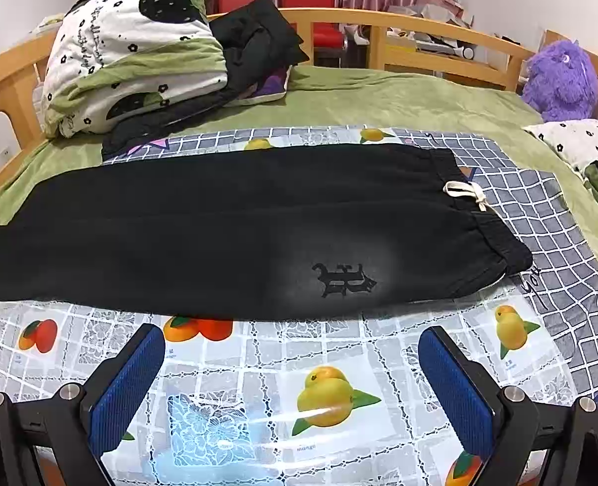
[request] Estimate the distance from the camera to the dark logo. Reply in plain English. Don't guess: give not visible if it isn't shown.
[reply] Close to 352 mm.
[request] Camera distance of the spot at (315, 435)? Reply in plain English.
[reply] I'd say 242 mm.
